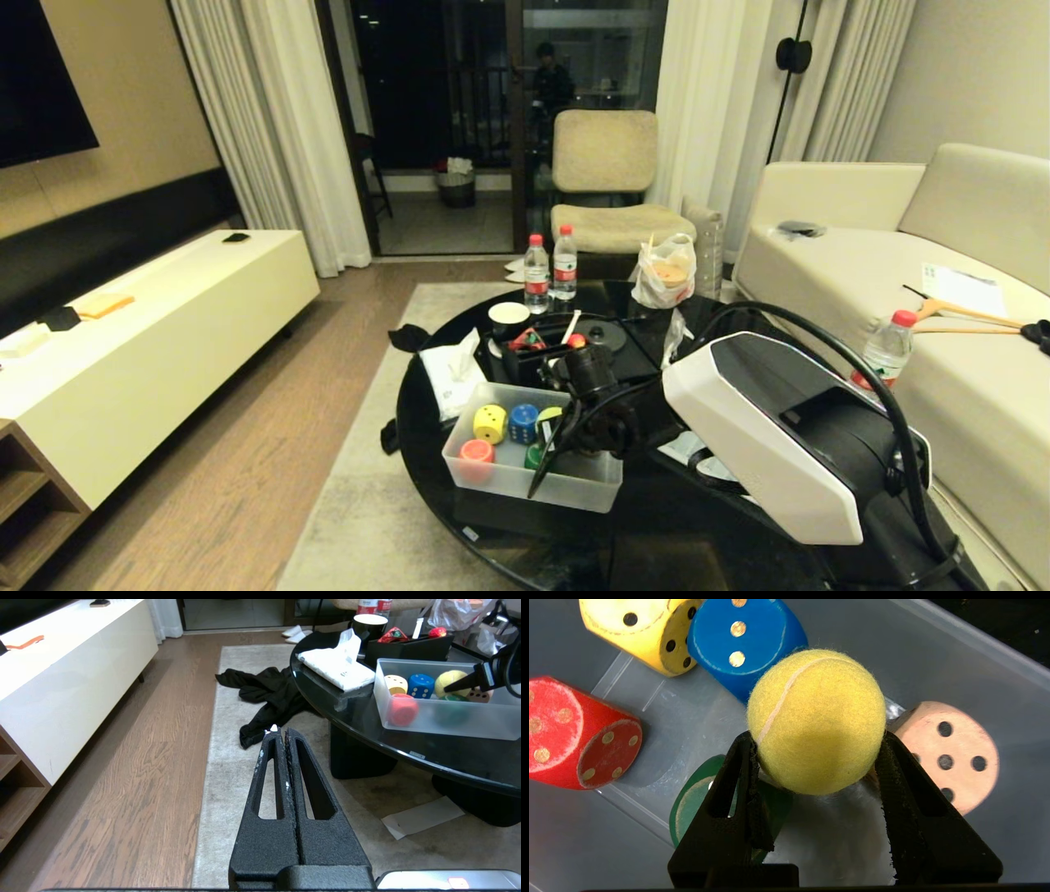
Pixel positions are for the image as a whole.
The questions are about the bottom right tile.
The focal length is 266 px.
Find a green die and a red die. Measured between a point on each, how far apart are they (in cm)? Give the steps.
Green die: at (691, 799), depth ≈ 13.3 cm
Red die: at (569, 733), depth ≈ 12.8 cm
Difference in the image plane ≈ 6.6 cm
Depth difference = 13.3 − 12.8 = 0.5 cm
Distance = √(difference in the image plane² + depth difference²) = √(6.6² + 0.5²) = 6.6 cm
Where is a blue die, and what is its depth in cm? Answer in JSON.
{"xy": [744, 639], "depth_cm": 13.5}
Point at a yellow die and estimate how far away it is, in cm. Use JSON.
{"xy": [635, 631], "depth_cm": 13.1}
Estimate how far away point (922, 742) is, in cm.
14.6
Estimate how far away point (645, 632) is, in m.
0.13
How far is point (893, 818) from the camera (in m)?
0.09
